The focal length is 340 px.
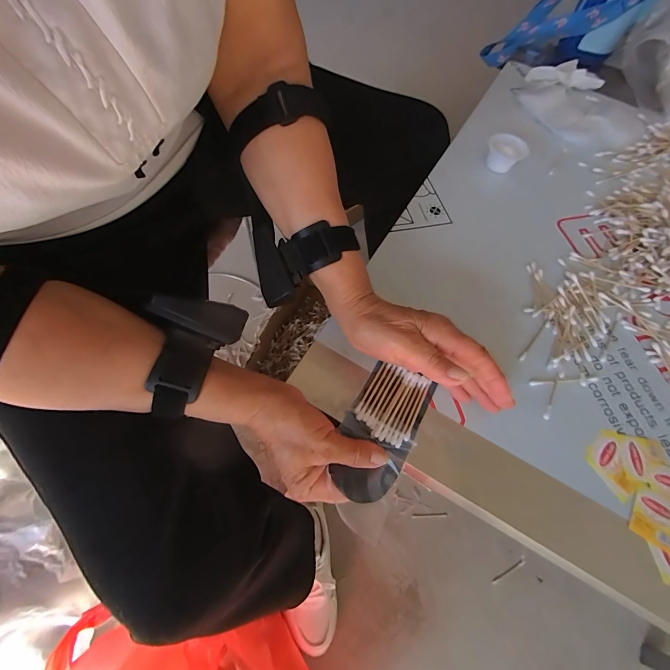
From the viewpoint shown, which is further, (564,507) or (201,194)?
(201,194)

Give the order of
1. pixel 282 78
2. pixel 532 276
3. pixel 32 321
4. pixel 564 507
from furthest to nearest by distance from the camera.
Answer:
pixel 532 276, pixel 564 507, pixel 282 78, pixel 32 321

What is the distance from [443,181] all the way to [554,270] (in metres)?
0.19

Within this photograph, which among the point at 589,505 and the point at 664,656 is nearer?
the point at 589,505

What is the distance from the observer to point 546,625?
2.065 feet

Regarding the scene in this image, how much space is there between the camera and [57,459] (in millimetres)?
247

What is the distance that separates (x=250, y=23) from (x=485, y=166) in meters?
0.37

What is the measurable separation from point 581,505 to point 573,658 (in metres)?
0.59

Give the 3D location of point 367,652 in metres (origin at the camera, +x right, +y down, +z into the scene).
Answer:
(0.056, 0.552, 0.586)

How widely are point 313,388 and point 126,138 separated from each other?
8.82 inches

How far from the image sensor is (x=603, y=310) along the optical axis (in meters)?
0.37

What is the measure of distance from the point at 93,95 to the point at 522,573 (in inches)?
35.66

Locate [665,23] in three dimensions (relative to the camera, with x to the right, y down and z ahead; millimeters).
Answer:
(496, -468, 505)

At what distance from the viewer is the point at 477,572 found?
2.176ft

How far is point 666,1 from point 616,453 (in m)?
0.72

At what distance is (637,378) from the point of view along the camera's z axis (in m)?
0.34

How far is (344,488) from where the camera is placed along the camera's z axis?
0.876 feet

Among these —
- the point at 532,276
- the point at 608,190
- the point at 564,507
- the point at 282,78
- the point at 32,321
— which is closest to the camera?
the point at 32,321

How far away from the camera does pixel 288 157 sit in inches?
10.34

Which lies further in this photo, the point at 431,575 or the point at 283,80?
the point at 431,575

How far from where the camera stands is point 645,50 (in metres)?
0.57

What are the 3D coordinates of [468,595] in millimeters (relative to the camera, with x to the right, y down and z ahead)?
(255, 498, 645)

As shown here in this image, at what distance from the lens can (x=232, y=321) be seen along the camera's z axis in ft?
0.91
